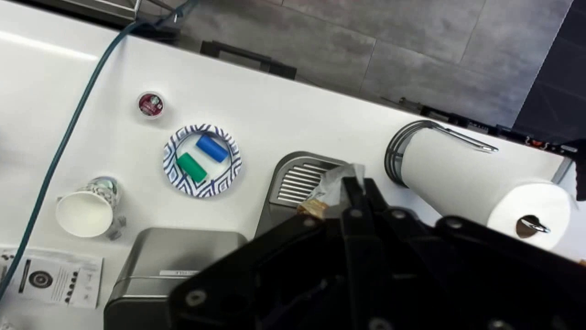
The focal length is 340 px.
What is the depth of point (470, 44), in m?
1.661
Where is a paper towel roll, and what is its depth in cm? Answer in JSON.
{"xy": [473, 184], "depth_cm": 53.0}
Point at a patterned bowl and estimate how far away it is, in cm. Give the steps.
Pixel: (218, 180)
Opposite edges: (170, 139), (232, 180)
Apparent size = sqrt((232 - 170)^2 + (180 - 139)^2) = 74 px
Real size ≈ 14.7 cm
Depth = focal length * real size / apparent size = 340 * 14.7 / 74 = 67.5 cm
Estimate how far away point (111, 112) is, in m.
0.637
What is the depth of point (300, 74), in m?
1.569
